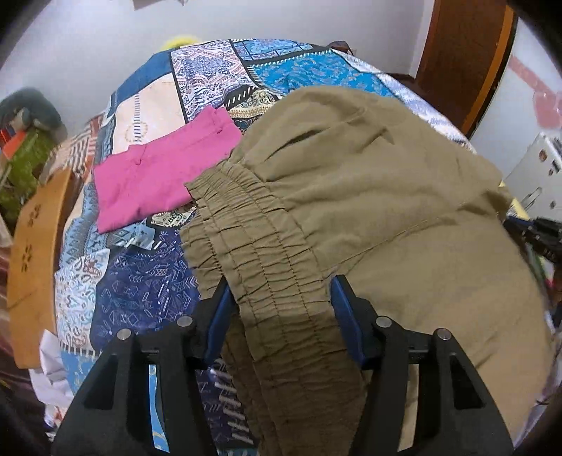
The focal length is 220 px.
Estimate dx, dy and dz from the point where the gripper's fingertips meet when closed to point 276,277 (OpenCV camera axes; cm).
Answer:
(-0.3, -0.8, -2.1)

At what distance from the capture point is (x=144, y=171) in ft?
0.93

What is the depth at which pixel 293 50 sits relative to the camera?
42.0cm

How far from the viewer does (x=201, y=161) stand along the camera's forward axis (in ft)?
0.91

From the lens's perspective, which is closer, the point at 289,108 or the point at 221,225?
the point at 221,225

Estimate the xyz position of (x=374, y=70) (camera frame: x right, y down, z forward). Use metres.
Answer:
(0.212, -0.356, 0.367)

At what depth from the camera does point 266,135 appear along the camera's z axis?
18.7 centimetres

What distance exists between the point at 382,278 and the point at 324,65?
466mm

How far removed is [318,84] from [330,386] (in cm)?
40.5

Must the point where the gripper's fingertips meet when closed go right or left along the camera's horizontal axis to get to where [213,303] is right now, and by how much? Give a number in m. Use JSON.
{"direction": "left", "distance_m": 0.030}

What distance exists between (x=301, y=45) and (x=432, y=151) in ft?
1.61

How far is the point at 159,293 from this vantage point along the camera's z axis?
0.18 m

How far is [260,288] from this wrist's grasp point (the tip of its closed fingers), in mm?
26

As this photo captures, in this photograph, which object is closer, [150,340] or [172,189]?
[150,340]

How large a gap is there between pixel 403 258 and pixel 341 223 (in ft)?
0.15

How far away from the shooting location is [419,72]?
1.43m

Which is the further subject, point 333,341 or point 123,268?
point 123,268

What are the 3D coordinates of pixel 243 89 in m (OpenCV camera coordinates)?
(-0.067, -0.236, 0.315)

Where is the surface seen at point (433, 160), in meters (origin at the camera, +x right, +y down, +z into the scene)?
(0.147, -0.064, 0.165)

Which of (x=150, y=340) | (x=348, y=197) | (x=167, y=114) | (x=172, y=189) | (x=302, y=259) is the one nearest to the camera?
(x=150, y=340)

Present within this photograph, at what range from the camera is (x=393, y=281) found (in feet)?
0.36

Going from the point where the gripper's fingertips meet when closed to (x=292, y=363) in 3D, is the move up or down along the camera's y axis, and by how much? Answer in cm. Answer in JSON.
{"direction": "down", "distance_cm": 3.4}

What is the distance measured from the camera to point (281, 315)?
0.333ft

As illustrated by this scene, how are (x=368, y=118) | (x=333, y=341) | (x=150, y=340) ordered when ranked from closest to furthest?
(x=150, y=340) → (x=333, y=341) → (x=368, y=118)

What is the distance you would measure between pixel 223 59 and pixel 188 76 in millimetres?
115

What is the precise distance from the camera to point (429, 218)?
0.13m

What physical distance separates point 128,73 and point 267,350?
1365mm
